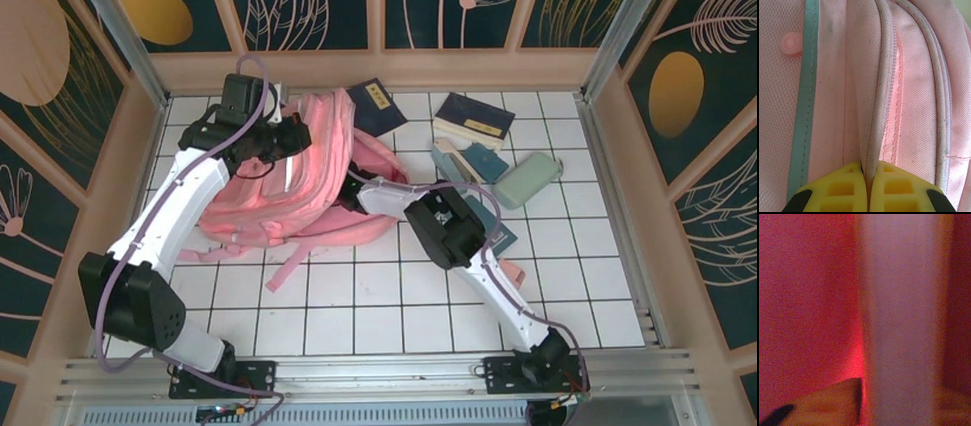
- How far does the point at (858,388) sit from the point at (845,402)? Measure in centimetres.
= 1.9
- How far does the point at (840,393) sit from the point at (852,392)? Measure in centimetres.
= 0.7
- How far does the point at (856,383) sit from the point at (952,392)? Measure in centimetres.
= 4.3
